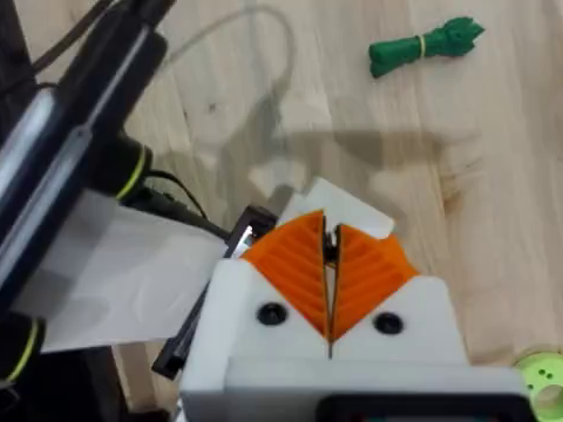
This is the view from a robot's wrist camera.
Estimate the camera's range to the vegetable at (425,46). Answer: 36.8 cm
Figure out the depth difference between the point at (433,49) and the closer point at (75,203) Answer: 24.2 cm
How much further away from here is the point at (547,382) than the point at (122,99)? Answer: 27.7 cm
